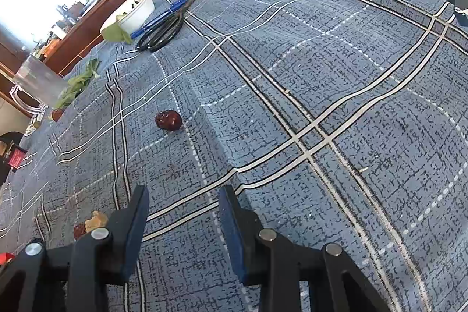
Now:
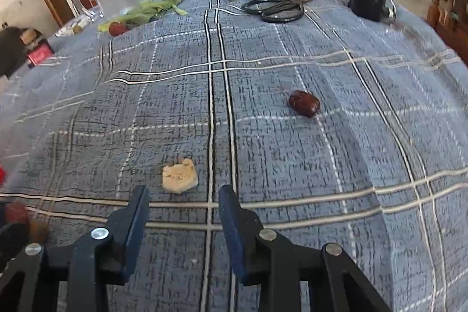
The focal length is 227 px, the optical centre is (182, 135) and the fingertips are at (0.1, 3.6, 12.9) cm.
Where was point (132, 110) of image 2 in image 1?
[73, 181]
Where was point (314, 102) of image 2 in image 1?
[173, 116]
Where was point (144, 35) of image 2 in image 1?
[70, 115]
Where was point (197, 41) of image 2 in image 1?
[105, 101]
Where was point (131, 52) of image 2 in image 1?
[67, 133]
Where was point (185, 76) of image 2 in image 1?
[99, 138]
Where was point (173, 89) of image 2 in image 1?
[93, 153]
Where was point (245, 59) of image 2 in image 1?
[135, 100]
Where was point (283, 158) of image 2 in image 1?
[157, 176]
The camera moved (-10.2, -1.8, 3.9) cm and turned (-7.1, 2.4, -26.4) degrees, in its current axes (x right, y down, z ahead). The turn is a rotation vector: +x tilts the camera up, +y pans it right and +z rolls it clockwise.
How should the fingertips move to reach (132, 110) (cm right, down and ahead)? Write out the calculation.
Same point in image 1: (73, 181)
Lens distortion: too large to triangulate
Estimated depth ≈ 21.2 cm
Right of the camera = (x − centre x) × depth ÷ focal length = (132 − 182) × 21.2 ÷ 227 = -4.7 cm
Down from the camera = (y − centre y) × depth ÷ focal length = (110 − 135) × 21.2 ÷ 227 = -2.3 cm
Offset = (right, down, depth) − fingertips = (-4.7, -2.3, 21.2) − (0.1, 3.6, 12.9) = (-4.8, -5.9, 8.3) cm
Would closing now pinch that exact spot? no
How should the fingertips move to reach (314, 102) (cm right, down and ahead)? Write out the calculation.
Same point in image 1: (173, 116)
Lens distortion: too large to triangulate
Estimated depth ≈ 14.8 cm
Right of the camera ≈ 9.9 cm
Down from the camera ≈ -2.5 cm
Offset = (right, down, depth) − fingertips = (9.9, -2.5, 14.8) − (0.1, 3.6, 12.9) = (9.8, -6.1, 1.9) cm
Would closing now pinch that exact spot? no
